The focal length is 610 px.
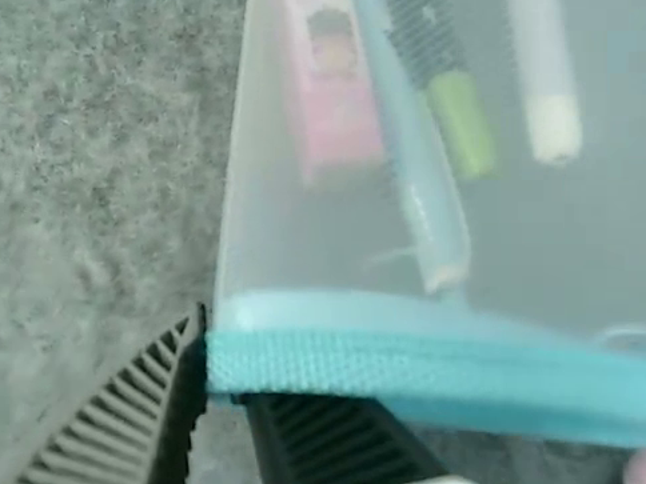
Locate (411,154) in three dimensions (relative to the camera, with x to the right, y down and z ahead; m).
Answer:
(0.023, -0.023, 0.159)

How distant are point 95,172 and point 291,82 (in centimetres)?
5.8

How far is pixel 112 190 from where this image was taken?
0.523 feet

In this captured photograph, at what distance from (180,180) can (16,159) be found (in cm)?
4.4

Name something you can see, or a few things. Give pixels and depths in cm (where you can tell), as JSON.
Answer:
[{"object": "green pen", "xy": [461, 124], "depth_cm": 16.5}, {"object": "white pen", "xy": [541, 58], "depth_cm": 17.6}, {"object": "pink eraser", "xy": [327, 58]}]

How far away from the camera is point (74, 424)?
8.3 centimetres

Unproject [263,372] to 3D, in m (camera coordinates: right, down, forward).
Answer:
(-0.009, 0.020, 0.093)

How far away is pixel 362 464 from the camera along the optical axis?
0.260 ft

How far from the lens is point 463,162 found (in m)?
0.162

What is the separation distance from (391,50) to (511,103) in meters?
0.036

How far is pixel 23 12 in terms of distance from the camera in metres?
0.162

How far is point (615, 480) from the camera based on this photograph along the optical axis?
0.167 metres

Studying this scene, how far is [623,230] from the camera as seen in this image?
0.545 ft

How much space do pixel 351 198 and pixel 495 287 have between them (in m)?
0.042

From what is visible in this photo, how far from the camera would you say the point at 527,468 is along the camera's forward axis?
164mm
